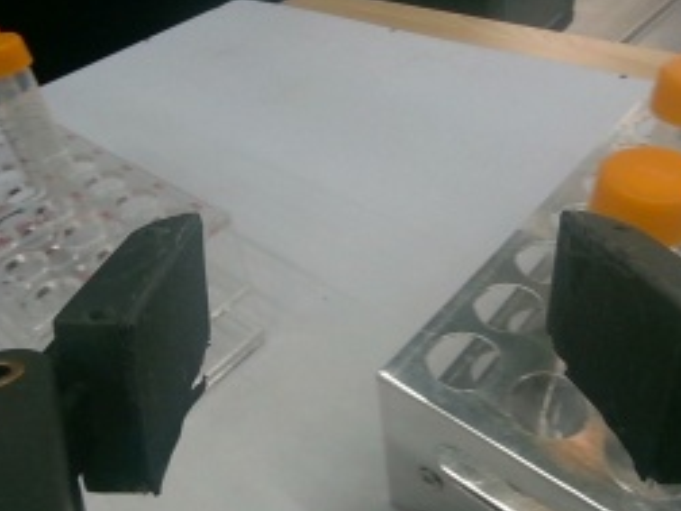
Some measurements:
The spot at pixel [231, 266] is at a depth of 301 millimeters.
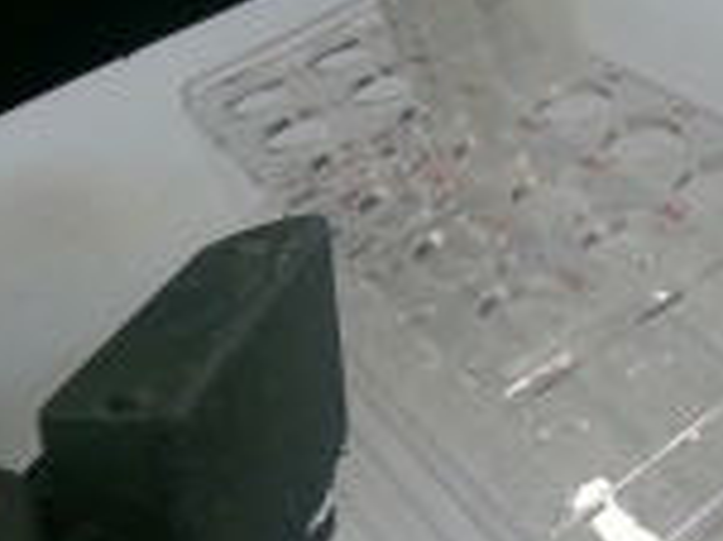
The spot at pixel [69, 481] is at a depth of 74 millimeters.
